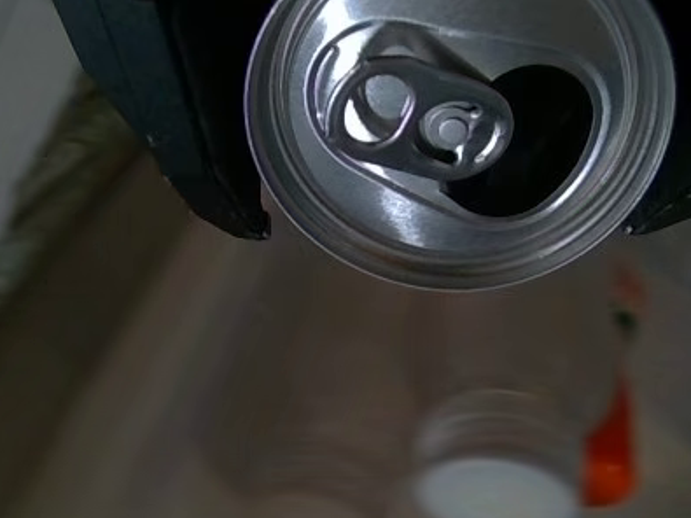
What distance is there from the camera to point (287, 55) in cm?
8.2

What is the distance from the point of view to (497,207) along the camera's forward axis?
93 mm

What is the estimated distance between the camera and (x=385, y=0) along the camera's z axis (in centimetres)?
7.8

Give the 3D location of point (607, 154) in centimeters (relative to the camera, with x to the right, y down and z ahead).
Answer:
(3.3, -1.3, 8.6)

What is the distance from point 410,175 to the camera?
0.299 ft

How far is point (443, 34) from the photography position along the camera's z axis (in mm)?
80

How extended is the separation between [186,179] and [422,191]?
3.1 centimetres

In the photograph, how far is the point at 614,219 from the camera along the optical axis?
93mm

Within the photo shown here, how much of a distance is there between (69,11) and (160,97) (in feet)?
0.038

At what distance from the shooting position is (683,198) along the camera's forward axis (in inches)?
3.54

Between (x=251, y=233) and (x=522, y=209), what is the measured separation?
38 millimetres

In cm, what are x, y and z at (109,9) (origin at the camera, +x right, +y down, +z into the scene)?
(-2.3, -2.4, 7.1)

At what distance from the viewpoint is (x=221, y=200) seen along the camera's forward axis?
0.303ft

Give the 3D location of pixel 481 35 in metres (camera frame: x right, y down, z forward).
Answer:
(0.016, -0.025, 0.079)

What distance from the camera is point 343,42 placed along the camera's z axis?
0.081 m
